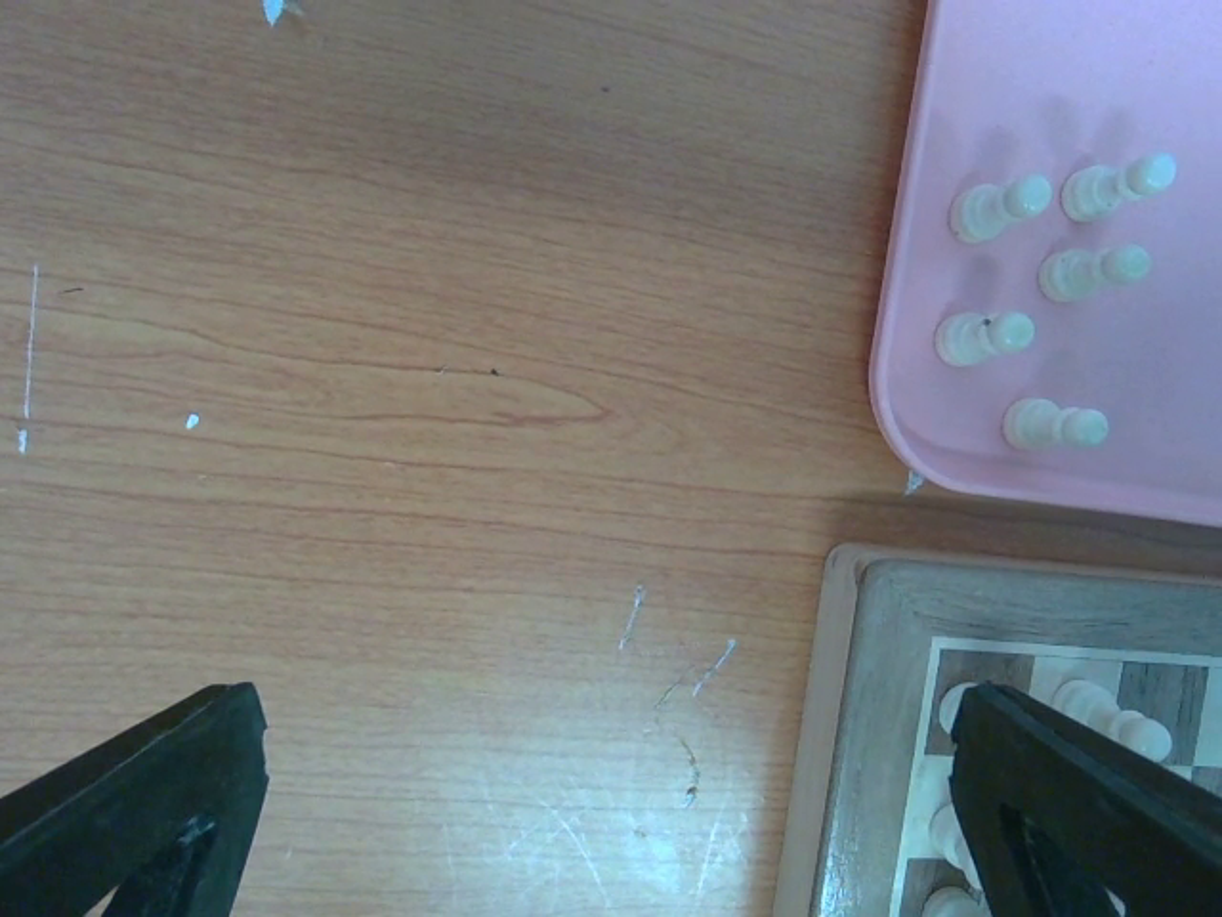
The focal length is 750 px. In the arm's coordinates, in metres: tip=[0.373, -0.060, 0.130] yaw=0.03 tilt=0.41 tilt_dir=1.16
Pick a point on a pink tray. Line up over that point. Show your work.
Pink tray: at (1051, 86)
Spot straight below the gripper: (532, 561)
Offset right in the picture ~ 0.154 m
Offset up in the picture ~ 0.138 m
Picture right, in the arm's axes = (cos(yaw), sin(yaw)) = (cos(0.03), sin(0.03)) = (1.000, 0.030)
Picture up, in the arm's axes = (-sin(yaw), cos(yaw)) = (-0.030, 1.000)
Move = offset right * picture right + offset up * picture up = 0.154 * (1.000, 0.030) + 0.138 * (-0.030, 1.000) = (0.150, 0.143) m
Goal = tip + move = (0.373, -0.060) + (0.150, 0.143) = (0.523, 0.083) m
Length of the move = sqrt(0.150**2 + 0.143**2) = 0.207 m
Lined up to begin with (within 0.02 m)? 0.207 >= 0.02, so no
